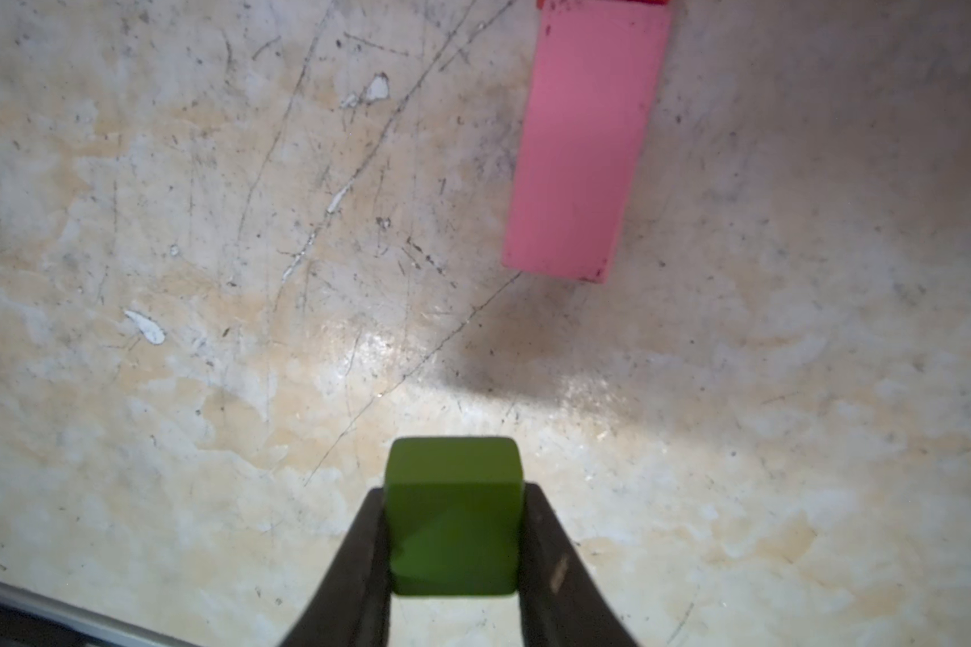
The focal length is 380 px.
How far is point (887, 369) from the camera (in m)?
0.111
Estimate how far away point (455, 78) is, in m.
0.109
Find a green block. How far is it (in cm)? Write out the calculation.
Location: (452, 487)
Endpoints: (386, 516), (521, 516)
Apparent size = 521 − 386 = 135 px
Physical size ≈ 3.0 cm
Depth = focal length × physical size ÷ apparent size = 380 × 3.0 ÷ 135 = 8.4 cm
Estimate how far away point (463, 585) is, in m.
0.090
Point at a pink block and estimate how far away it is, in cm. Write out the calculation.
Location: (600, 38)
Endpoints: (523, 126), (641, 146)
Apparent size = √((641 − 523)² + (146 − 126)²) = 120 px
Physical size ≈ 2.9 cm
Depth = focal length × physical size ÷ apparent size = 380 × 2.9 ÷ 120 = 9.2 cm
